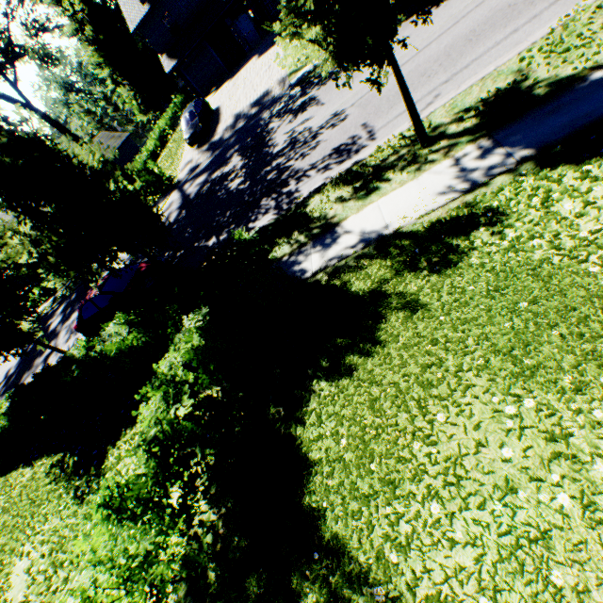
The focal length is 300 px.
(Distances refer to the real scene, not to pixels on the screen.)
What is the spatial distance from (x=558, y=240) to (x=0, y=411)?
15153 mm

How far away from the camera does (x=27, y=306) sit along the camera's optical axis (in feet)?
103

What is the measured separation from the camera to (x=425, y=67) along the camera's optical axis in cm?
850

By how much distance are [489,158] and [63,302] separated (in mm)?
28776

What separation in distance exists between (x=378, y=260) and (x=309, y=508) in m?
3.95

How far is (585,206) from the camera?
3822 millimetres

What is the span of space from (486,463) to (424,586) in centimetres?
118

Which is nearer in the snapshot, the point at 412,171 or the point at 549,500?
the point at 549,500

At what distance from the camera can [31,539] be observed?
7.01 m

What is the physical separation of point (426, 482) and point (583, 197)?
4.01 m

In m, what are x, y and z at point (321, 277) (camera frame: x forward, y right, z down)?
(6.27, 0.42, -0.50)

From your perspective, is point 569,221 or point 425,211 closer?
point 569,221

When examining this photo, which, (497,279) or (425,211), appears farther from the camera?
(425,211)

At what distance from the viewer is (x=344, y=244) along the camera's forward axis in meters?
6.40

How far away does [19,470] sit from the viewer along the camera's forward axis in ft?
34.0

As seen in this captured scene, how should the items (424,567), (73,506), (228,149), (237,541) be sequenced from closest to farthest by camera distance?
1. (424,567)
2. (237,541)
3. (73,506)
4. (228,149)

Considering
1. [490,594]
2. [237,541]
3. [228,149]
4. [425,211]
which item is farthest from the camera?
[228,149]

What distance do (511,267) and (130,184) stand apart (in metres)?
8.36

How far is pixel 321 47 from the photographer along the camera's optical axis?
4.83m

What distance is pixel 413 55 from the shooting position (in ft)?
30.7

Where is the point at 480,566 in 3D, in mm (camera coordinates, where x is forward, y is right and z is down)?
(2439, 1445, 2146)

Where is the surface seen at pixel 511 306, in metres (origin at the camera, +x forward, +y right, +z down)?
(3.59, 2.49, 0.06)

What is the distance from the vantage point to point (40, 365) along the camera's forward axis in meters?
17.5
